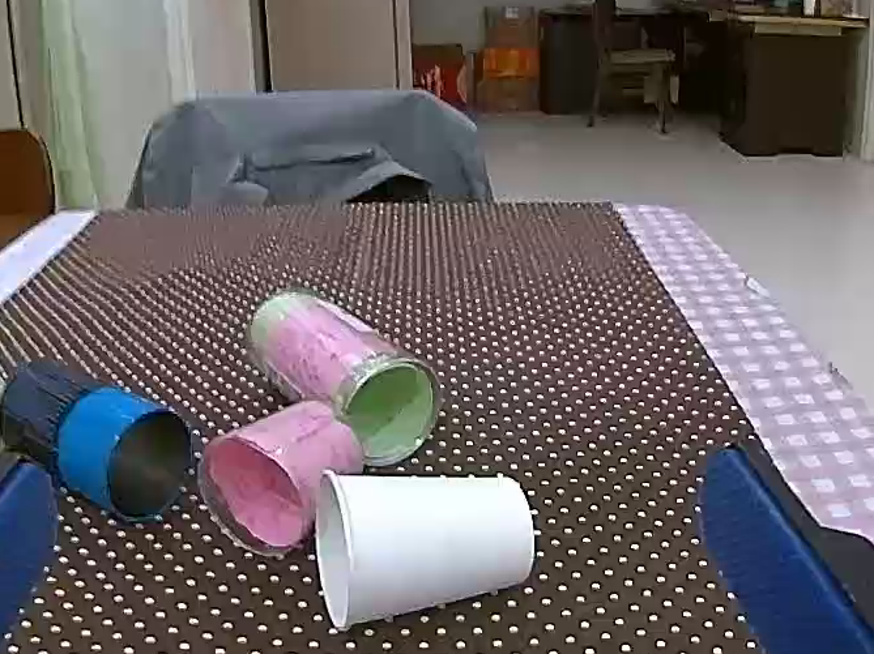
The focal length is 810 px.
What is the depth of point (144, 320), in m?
0.652
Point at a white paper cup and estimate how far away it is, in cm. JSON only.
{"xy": [397, 543], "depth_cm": 31.4}
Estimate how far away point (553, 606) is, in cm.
33.8
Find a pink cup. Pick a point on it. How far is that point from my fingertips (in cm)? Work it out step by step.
Where the fingertips would meet: at (382, 452), depth ≈ 12.9 cm
Pink cup: at (259, 473), depth ≈ 38.6 cm
Ahead = object depth - fingertip depth = 38.6 - 12.9 = 25.7 cm
Right of the fingertips ≈ -5.9 cm
Down from the fingertips ≈ 8.4 cm
Distance = sqrt(ahead^2 + right^2 + down^2) = sqrt(25.7^2 + (-5.9)^2 + 8.4^2) = 27.7 cm
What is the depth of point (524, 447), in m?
0.464
